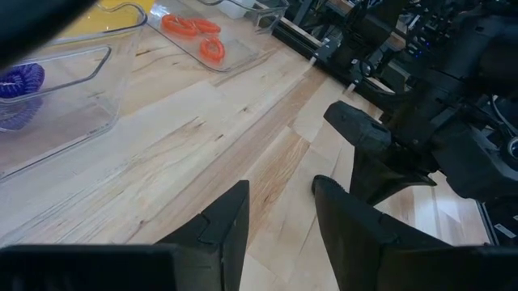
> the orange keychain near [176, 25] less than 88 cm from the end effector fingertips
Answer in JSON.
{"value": true}
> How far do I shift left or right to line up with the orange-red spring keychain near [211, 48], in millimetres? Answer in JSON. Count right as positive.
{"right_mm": -94}
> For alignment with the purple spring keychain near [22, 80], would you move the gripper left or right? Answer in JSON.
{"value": "left"}
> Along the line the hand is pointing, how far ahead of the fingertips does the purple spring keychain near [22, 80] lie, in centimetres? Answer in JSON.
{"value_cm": 13.0}
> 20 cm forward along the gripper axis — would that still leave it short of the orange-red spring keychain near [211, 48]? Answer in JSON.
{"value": true}
